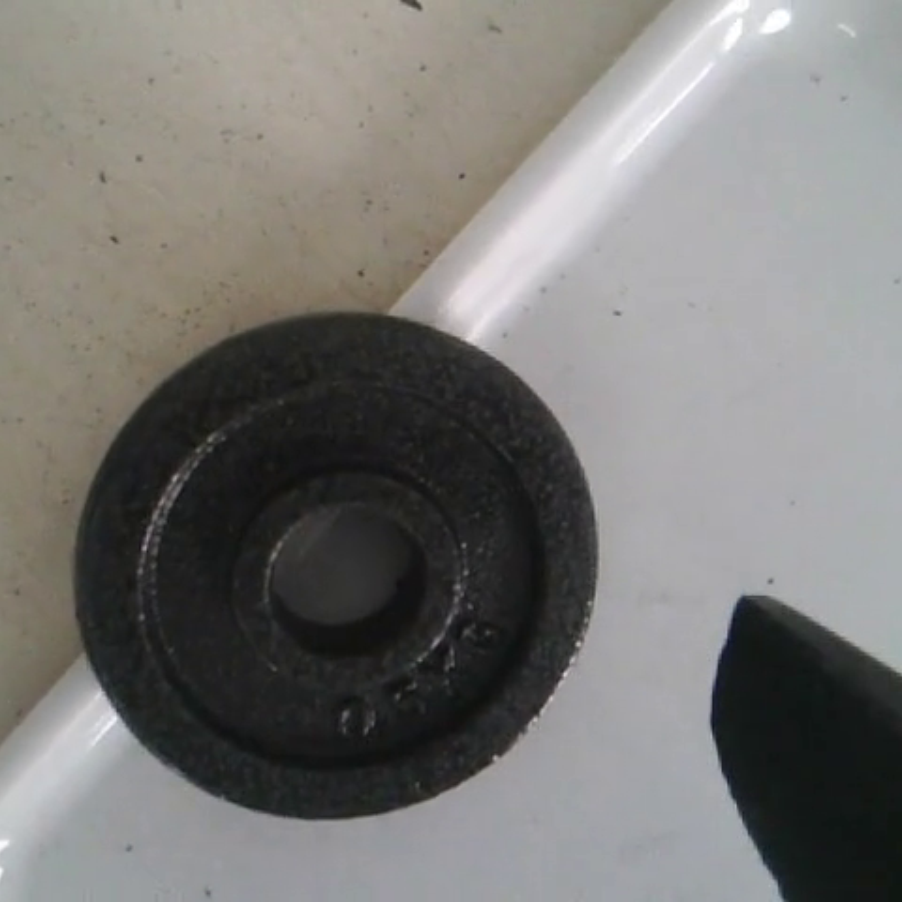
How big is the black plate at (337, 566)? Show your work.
Actual span ≈ 8.8 cm
Edges: (77, 565), (594, 565)
Apparent span = 594 - 77 = 517 px
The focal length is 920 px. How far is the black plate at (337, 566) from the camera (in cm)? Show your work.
Distance from the camera = focal length * actual span / apparent span = 920 * 8.8 / 517 = 15.7 cm
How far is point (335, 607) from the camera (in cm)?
17.3
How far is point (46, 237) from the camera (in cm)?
17.8
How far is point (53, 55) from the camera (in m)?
0.18
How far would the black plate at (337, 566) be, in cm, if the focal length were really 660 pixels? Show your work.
Distance from the camera = focal length * actual span / apparent span = 660 * 8.8 / 517 = 11.2 cm
